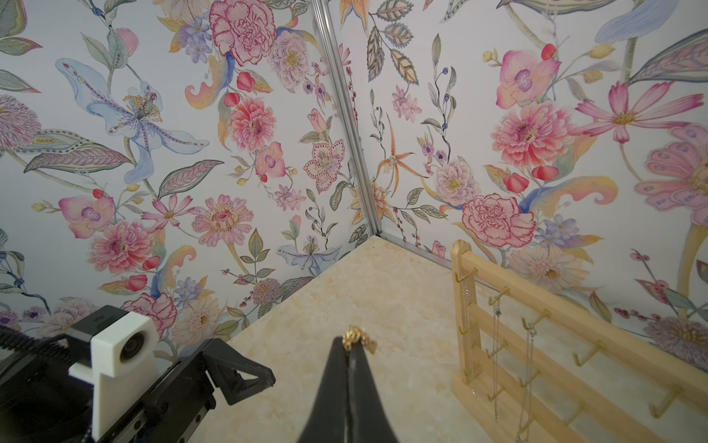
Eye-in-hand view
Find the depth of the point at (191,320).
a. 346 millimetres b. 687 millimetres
b
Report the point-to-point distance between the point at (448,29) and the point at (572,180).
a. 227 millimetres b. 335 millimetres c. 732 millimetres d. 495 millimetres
b
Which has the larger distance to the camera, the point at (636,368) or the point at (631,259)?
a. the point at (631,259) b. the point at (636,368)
a
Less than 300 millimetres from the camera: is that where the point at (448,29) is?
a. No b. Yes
a
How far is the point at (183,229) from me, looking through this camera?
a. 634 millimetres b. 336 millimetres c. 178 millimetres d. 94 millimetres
a
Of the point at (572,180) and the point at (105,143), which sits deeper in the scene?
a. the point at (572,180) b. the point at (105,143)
b
